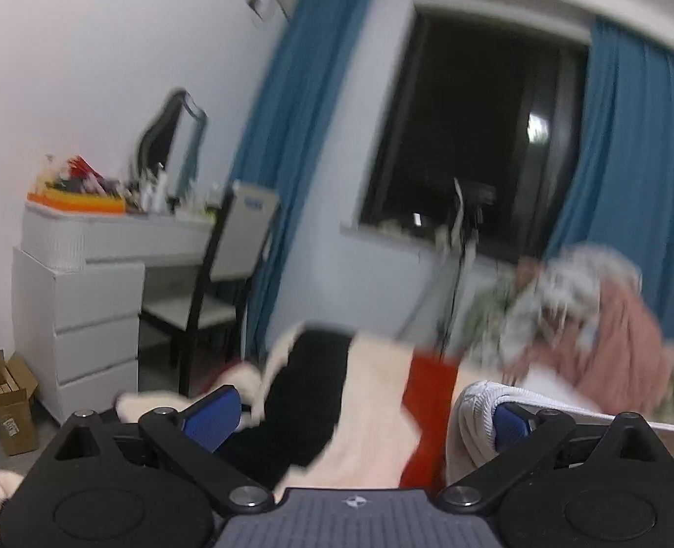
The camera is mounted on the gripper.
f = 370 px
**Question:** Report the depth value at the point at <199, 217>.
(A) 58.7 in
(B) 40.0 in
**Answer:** A

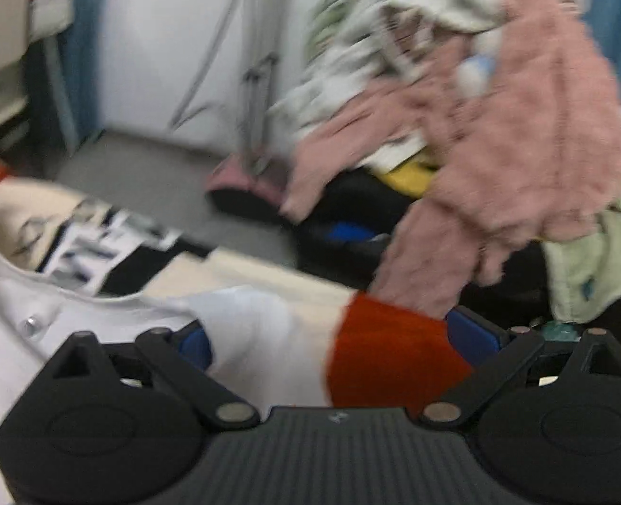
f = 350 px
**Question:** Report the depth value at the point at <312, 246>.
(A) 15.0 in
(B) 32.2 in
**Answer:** B

